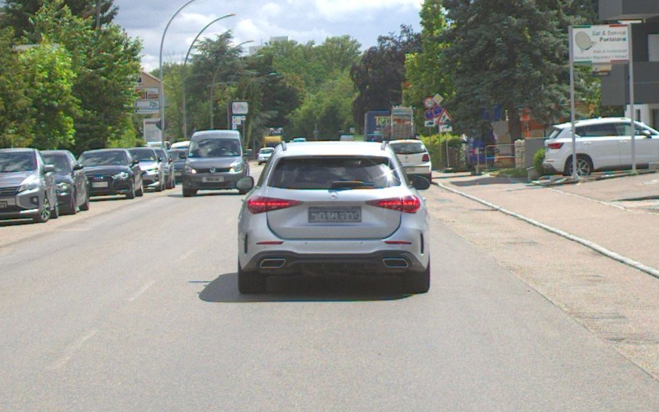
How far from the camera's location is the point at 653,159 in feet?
195

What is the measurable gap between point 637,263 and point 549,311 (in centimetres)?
747

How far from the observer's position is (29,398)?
502 inches

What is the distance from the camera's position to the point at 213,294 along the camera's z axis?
21259 mm

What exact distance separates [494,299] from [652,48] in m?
53.2

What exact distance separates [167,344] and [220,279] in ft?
22.8

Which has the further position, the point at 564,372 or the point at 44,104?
the point at 44,104

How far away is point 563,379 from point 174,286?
29.4 ft

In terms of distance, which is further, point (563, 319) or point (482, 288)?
point (482, 288)

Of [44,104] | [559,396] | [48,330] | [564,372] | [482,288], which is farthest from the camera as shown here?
[44,104]

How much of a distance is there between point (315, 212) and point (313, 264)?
0.46 m

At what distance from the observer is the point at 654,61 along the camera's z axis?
2320 inches

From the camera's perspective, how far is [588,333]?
1660cm

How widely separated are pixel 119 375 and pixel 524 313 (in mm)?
5304

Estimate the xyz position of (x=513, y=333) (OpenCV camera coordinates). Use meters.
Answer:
(1.37, 0.94, 16.72)

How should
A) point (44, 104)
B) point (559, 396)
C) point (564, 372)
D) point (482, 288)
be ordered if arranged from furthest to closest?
point (44, 104) → point (482, 288) → point (564, 372) → point (559, 396)

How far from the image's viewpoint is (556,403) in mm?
12395

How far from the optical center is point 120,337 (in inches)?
652

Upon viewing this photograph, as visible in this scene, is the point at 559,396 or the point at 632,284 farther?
the point at 632,284

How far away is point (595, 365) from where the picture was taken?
14.3 metres

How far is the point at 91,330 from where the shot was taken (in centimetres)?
1731

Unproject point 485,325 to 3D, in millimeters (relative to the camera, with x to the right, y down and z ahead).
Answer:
(1228, 936, 17639)

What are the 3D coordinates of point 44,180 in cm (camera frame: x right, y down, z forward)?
(-544, -48, 4286)
